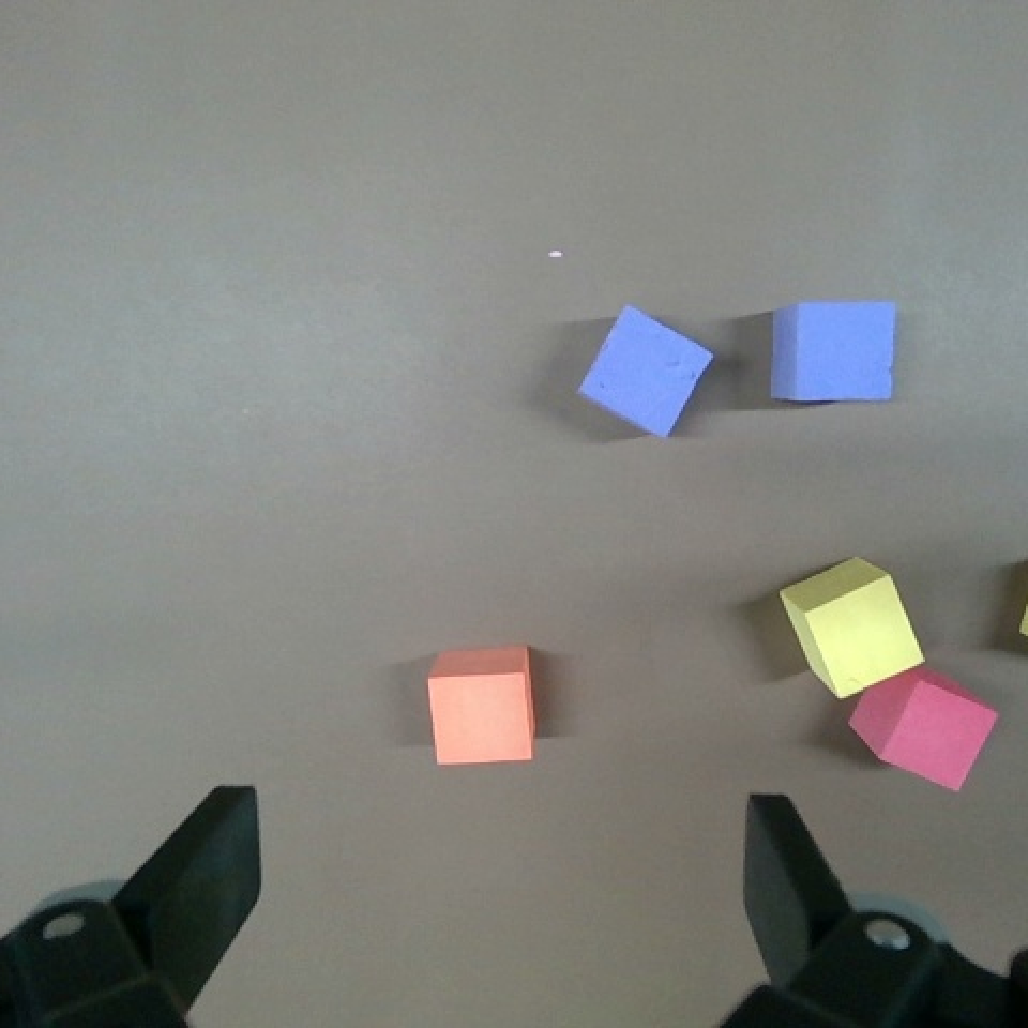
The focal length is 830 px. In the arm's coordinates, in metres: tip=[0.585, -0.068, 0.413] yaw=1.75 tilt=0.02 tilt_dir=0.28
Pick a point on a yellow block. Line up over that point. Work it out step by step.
Yellow block: at (855, 632)
Spot straight below the gripper: (539, 545)
Error right in the image ~ 0.202 m
Error up in the image ~ -0.054 m
Image right, in the arm's axes = (cos(yaw), sin(yaw)) = (cos(1.75), sin(1.75)) = (-0.178, 0.984)
Image up, in the arm's axes = (-sin(yaw), cos(yaw)) = (-0.984, -0.178)
Move = error right * image right + error up * image up = 0.202 * (-0.178, 0.984) + (-0.054) * (-0.984, -0.178) = (0.017, 0.208) m
New position = tip + move = (0.585, -0.068) + (0.017, 0.208) = (0.602, 0.140) m
Length of the move = sqrt(0.017**2 + 0.208**2) = 0.209 m
Lined up already (within 0.02 m)? 0.209 >= 0.02, so no
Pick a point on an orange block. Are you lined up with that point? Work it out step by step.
Orange block: at (478, 686)
Spot straight below the gripper: (539, 545)
Error right in the image ~ -0.040 m
Error up in the image ~ -0.083 m
Image right, in the arm's axes = (cos(yaw), sin(yaw)) = (cos(1.75), sin(1.75)) = (-0.178, 0.984)
Image up, in the arm's axes = (-sin(yaw), cos(yaw)) = (-0.984, -0.178)
Move = error right * image right + error up * image up = -0.040 * (-0.178, 0.984) + (-0.083) * (-0.984, -0.178) = (0.089, -0.025) m
New position = tip + move = (0.585, -0.068) + (0.089, -0.025) = (0.674, -0.093) m
Length of the move = sqrt(0.089**2 + (-0.025)**2) = 0.092 m
Lined up (within 0.02 m)? 0.092 >= 0.02, so no
